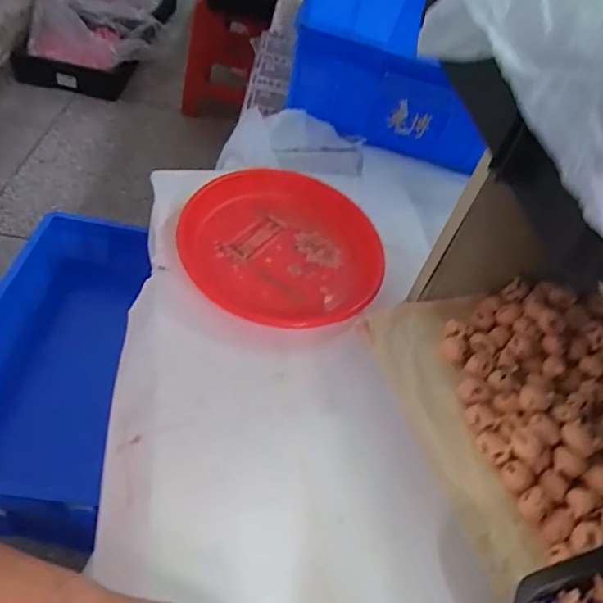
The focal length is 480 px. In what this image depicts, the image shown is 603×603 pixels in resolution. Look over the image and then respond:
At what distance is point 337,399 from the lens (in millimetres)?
476

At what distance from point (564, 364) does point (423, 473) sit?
207mm

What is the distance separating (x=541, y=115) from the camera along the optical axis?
0.481 ft

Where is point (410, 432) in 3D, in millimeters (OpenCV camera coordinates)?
(104, 127, 465)

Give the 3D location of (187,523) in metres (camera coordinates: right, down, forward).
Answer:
(-0.093, 0.182, 0.394)

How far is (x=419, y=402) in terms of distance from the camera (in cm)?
48.4

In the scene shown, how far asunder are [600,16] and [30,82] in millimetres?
2598

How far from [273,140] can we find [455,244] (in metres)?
0.349

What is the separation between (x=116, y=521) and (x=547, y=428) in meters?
0.387

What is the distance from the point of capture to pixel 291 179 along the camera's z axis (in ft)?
1.999

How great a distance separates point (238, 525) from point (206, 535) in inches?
1.05

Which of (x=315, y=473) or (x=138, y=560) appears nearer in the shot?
(x=138, y=560)

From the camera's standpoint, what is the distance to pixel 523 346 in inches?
19.98

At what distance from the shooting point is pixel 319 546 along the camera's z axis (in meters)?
0.400

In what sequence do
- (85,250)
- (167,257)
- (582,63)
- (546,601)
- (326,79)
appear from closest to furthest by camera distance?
1. (582,63)
2. (546,601)
3. (167,257)
4. (326,79)
5. (85,250)

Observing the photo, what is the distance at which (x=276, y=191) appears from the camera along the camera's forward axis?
606 mm

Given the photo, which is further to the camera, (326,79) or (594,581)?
(326,79)

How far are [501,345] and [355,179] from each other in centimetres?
33.4

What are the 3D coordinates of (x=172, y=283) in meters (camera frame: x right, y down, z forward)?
(-0.142, -0.020, 0.530)

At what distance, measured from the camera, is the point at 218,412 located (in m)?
0.446

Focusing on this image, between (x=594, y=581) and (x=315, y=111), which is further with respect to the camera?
(x=315, y=111)

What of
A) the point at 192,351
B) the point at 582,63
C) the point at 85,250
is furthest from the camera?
the point at 85,250

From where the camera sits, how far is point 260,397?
1.510 ft
